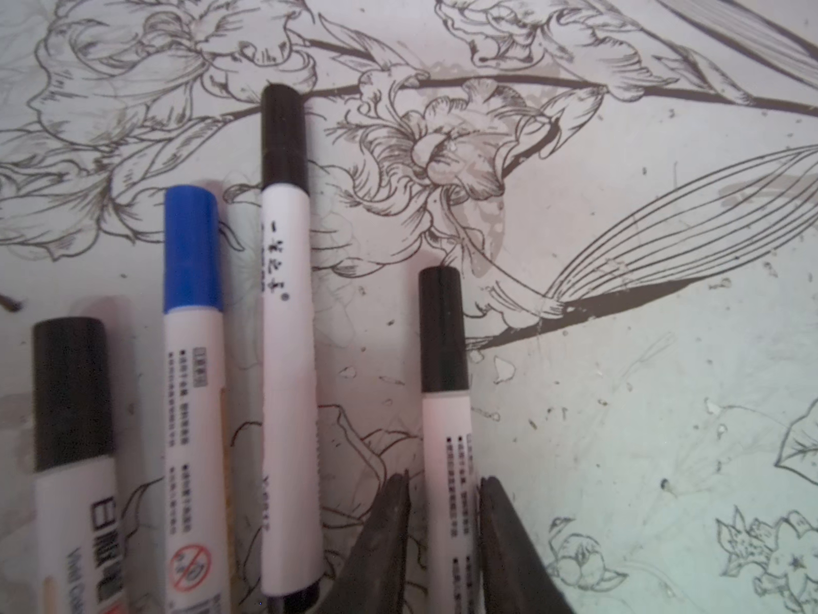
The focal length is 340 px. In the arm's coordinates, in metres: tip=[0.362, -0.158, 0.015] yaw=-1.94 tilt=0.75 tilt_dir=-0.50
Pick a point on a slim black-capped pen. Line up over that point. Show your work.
Slim black-capped pen: at (288, 319)
Where the gripper would land: (440, 499)
Error right in the image ~ -0.042 m
Error up in the image ~ 0.045 m
Image right, in the arm's axes = (cos(yaw), sin(yaw)) = (cos(-1.94), sin(-1.94)) = (-0.361, -0.933)
Image up, in the arm's axes = (-sin(yaw), cos(yaw)) = (0.933, -0.361)
Move = error right * image right + error up * image up = -0.042 * (-0.361, -0.933) + 0.045 * (0.933, -0.361) = (0.057, 0.023) m
Goal = tip + move = (0.362, -0.158) + (0.057, 0.023) = (0.419, -0.135) m
Distance to move = sqrt(0.057**2 + 0.023**2) = 0.061 m
Lined up to begin with (within 0.02 m)? 0.061 >= 0.02, so no
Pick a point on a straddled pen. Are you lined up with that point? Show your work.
Straddled pen: at (446, 425)
Where the gripper would land: (440, 499)
Error right in the image ~ 0.001 m
Error up in the image ~ 0.019 m
Image right, in the arm's axes = (cos(yaw), sin(yaw)) = (cos(-1.94), sin(-1.94)) = (-0.361, -0.933)
Image up, in the arm's axes = (-sin(yaw), cos(yaw)) = (0.933, -0.361)
Move = error right * image right + error up * image up = 0.001 * (-0.361, -0.933) + 0.019 * (0.933, -0.361) = (0.017, -0.008) m
Goal = tip + move = (0.362, -0.158) + (0.017, -0.008) = (0.379, -0.166) m
Distance to move = sqrt(0.017**2 + (-0.008)**2) = 0.019 m
Lined up (within 0.02 m)? 0.019 < 0.02, so yes
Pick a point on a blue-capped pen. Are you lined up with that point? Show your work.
Blue-capped pen: at (192, 372)
Where the gripper would land: (440, 499)
Error right in the image ~ -0.065 m
Error up in the image ~ 0.032 m
Image right, in the arm's axes = (cos(yaw), sin(yaw)) = (cos(-1.94), sin(-1.94)) = (-0.361, -0.933)
Image up, in the arm's axes = (-sin(yaw), cos(yaw)) = (0.933, -0.361)
Move = error right * image right + error up * image up = -0.065 * (-0.361, -0.933) + 0.032 * (0.933, -0.361) = (0.053, 0.049) m
Goal = tip + move = (0.362, -0.158) + (0.053, 0.049) = (0.415, -0.109) m
Distance to move = sqrt(0.053**2 + 0.049**2) = 0.072 m
Lined up (within 0.02 m)? 0.072 >= 0.02, so no
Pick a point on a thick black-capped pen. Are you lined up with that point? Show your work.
Thick black-capped pen: at (73, 452)
Where the gripper would land: (440, 499)
Error right in the image ~ -0.090 m
Error up in the image ~ 0.013 m
Image right, in the arm's axes = (cos(yaw), sin(yaw)) = (cos(-1.94), sin(-1.94)) = (-0.361, -0.933)
Image up, in the arm's axes = (-sin(yaw), cos(yaw)) = (0.933, -0.361)
Move = error right * image right + error up * image up = -0.090 * (-0.361, -0.933) + 0.013 * (0.933, -0.361) = (0.045, 0.079) m
Goal = tip + move = (0.362, -0.158) + (0.045, 0.079) = (0.407, -0.079) m
Distance to move = sqrt(0.045**2 + 0.079**2) = 0.091 m
Lined up (within 0.02 m)? 0.091 >= 0.02, so no
